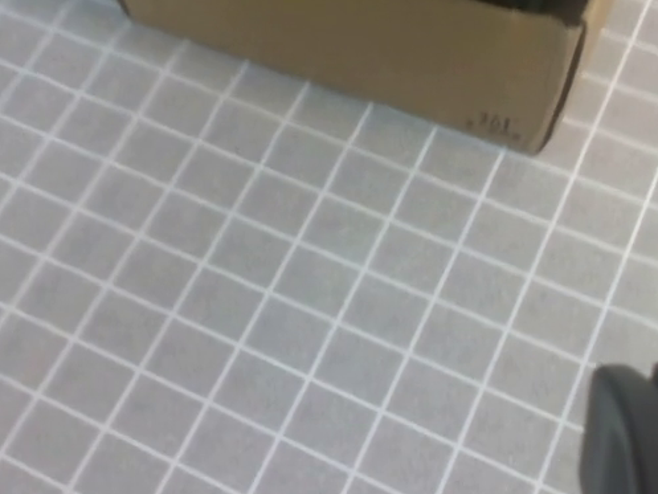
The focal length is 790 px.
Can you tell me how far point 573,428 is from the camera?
1.491ft

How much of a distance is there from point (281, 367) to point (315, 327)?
0.107 feet

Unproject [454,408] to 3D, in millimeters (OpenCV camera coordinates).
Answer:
(74, 95, 465)

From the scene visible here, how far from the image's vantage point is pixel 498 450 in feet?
1.485

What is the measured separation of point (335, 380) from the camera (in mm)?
476

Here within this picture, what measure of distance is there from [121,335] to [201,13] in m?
0.225

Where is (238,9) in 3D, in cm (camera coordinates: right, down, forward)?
(-5.8, -15.4, 52.7)

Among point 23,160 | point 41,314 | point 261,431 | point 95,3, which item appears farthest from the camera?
point 95,3

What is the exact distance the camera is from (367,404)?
0.469m

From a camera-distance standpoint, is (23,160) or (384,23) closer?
(384,23)

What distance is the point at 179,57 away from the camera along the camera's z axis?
1.922 ft

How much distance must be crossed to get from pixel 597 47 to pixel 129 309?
36.9 cm

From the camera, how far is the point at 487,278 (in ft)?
1.635

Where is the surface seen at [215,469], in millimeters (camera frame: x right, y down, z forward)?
(-66, 129, 458)

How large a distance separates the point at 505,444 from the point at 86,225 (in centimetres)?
30.1

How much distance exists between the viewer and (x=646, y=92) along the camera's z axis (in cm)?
55.0

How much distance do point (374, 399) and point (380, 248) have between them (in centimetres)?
9.9

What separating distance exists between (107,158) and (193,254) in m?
0.099

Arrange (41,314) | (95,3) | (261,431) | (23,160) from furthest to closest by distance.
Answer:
(95,3) → (23,160) → (41,314) → (261,431)

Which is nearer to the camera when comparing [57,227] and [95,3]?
[57,227]

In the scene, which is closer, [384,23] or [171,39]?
[384,23]

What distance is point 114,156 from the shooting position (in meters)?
0.553

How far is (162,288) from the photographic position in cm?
50.9
